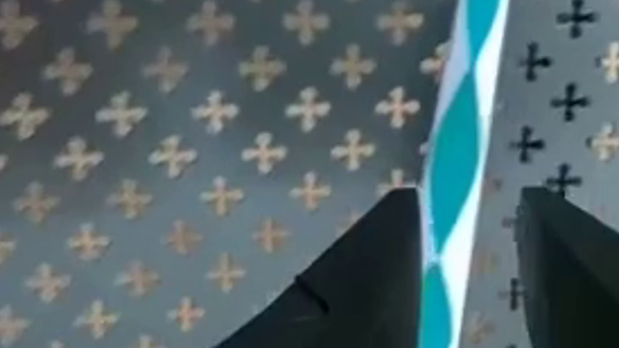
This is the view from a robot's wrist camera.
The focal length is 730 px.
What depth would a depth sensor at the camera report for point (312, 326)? Close to 6.8 cm.
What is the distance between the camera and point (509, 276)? It's about 28.1 cm away.
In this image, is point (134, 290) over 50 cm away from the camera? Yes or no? no
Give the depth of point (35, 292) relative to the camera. Roughly 27.9 cm from the viewpoint.
